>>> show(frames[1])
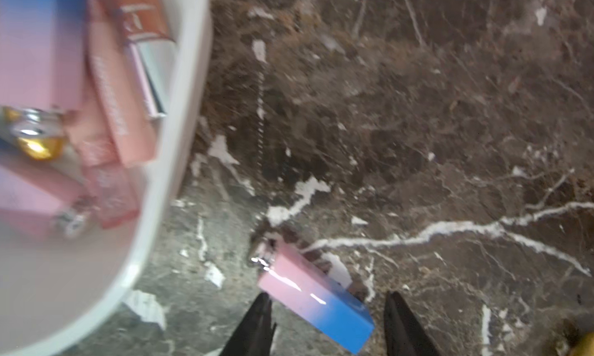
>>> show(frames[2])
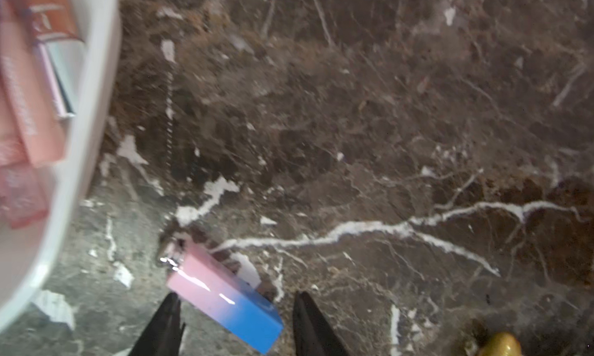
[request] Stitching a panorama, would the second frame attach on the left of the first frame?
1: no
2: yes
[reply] 1
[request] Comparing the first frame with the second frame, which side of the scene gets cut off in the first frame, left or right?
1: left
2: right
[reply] 2
